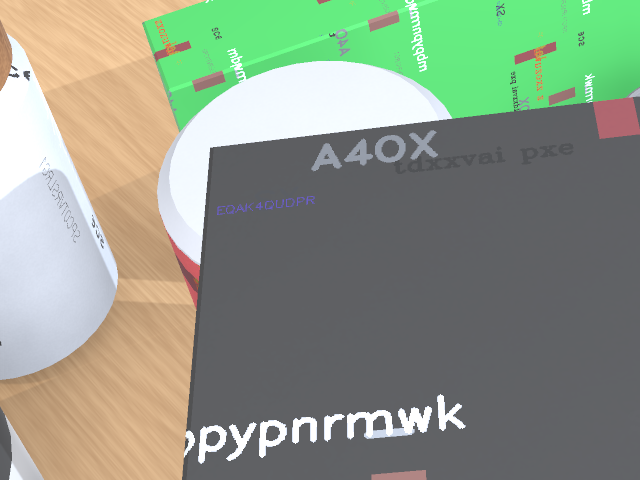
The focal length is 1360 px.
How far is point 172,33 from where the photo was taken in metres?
0.400

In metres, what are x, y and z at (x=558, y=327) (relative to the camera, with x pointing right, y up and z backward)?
(0.030, -0.011, -0.170)

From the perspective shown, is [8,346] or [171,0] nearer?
[8,346]

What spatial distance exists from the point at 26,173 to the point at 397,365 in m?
0.237

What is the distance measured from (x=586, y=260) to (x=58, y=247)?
257 mm

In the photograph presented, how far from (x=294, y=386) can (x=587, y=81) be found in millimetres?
284

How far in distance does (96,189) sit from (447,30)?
0.504 feet

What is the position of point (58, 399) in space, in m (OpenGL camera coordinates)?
(-0.082, -0.050, -0.428)

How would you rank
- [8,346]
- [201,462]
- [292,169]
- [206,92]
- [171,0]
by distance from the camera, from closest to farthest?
[201,462] → [292,169] → [206,92] → [8,346] → [171,0]

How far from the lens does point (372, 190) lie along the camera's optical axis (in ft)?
0.625

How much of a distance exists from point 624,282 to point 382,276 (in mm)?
31

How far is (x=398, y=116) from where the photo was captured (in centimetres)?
32.6

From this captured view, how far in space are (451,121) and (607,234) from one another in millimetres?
31

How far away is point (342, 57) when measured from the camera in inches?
15.52

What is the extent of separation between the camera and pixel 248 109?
0.337 m

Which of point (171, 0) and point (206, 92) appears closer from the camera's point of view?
point (206, 92)

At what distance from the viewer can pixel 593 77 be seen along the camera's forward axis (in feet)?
1.416

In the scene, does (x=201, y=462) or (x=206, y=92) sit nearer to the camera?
(x=201, y=462)

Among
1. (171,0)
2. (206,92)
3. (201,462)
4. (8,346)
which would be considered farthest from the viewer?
(171,0)

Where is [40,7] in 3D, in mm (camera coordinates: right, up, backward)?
(-116, 97, -566)

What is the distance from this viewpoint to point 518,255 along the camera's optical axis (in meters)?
0.178

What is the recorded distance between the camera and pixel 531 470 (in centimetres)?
15.7

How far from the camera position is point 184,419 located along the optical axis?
0.415 m
